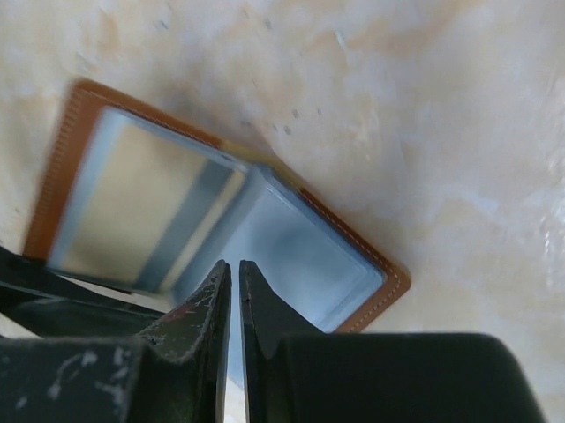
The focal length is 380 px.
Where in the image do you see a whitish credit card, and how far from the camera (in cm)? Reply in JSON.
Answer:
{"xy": [132, 203], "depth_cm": 15.5}

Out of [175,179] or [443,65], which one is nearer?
[443,65]

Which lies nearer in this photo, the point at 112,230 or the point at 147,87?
the point at 112,230

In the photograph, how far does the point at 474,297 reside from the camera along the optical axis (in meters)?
0.15

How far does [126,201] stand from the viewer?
6.07 inches

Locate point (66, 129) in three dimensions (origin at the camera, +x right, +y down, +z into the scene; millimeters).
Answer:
(-79, -30, 133)

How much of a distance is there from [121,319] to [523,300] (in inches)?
6.46

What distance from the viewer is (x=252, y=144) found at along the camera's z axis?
0.17m

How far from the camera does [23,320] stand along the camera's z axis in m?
0.17

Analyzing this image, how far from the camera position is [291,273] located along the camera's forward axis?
0.17 metres

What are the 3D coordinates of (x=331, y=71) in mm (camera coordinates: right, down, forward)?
(18, -53, 148)

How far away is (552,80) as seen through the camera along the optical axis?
12.4 centimetres

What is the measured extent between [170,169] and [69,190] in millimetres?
42

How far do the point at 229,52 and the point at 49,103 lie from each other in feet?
0.41

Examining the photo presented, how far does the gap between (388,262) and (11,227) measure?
264mm

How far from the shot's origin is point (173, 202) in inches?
6.32

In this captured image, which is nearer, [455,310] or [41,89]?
[455,310]

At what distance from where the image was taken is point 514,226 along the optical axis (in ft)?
0.45
